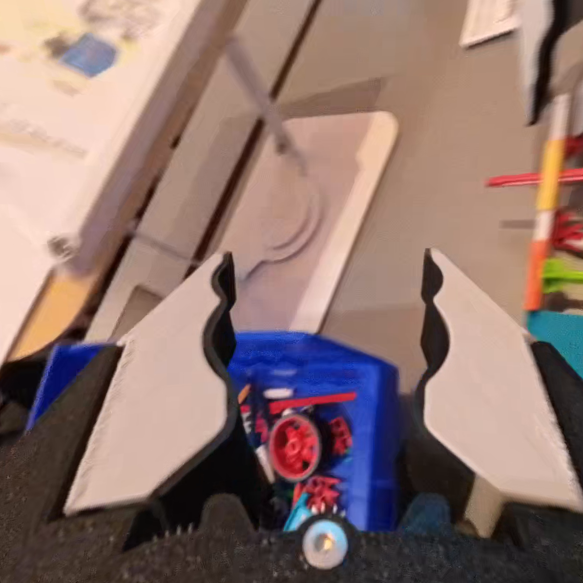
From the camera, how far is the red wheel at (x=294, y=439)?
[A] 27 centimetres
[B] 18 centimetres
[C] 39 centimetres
[A] 27 centimetres
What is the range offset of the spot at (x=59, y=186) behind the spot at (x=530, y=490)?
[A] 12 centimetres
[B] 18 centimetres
[B] 18 centimetres
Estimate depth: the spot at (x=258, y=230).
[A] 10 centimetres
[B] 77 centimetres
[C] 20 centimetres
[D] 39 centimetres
[D] 39 centimetres
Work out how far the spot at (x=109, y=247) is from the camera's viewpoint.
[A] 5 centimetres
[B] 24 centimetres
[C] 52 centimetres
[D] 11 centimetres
[B] 24 centimetres
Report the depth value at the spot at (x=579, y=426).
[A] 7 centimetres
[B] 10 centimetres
[A] 7 centimetres
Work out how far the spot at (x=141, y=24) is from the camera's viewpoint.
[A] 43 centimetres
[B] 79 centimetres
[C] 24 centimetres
[C] 24 centimetres
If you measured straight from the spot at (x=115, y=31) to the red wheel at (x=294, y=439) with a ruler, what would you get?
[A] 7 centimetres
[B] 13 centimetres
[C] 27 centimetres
[C] 27 centimetres
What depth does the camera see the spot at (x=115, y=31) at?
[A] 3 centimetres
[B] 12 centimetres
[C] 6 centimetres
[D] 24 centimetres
[D] 24 centimetres
